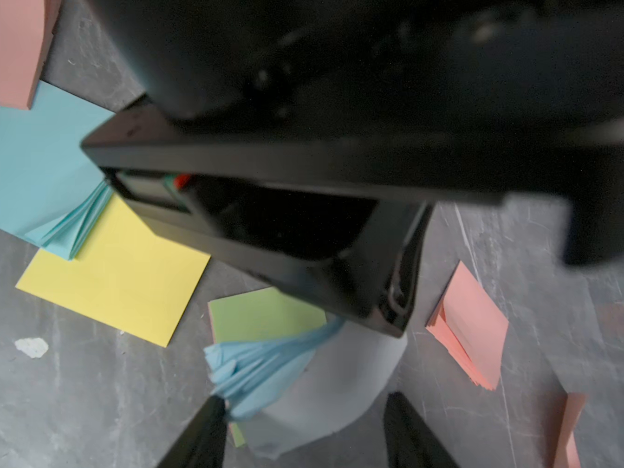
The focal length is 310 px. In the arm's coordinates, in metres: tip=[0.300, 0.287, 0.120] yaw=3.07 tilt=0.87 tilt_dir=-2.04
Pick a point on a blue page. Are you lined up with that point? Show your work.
Blue page: at (18, 175)
Spot straight below the gripper: (225, 377)
Error right in the picture ~ -0.116 m
Error up in the picture ~ 0.093 m
Picture right, in the arm's axes = (cos(yaw), sin(yaw)) = (cos(3.07), sin(3.07)) = (-0.997, 0.072)
Picture up, in the arm's axes = (-sin(yaw), cos(yaw)) = (-0.072, -0.997)
Move = error right * picture right + error up * picture up = -0.116 * (-0.997, 0.072) + 0.093 * (-0.072, -0.997) = (0.109, -0.101) m
Target = tip + move = (0.300, 0.287) + (0.109, -0.101) = (0.409, 0.186) m
Distance to move = sqrt(0.109**2 + (-0.101)**2) = 0.149 m
Lined up (within 0.02 m)? 0.149 >= 0.02, so no
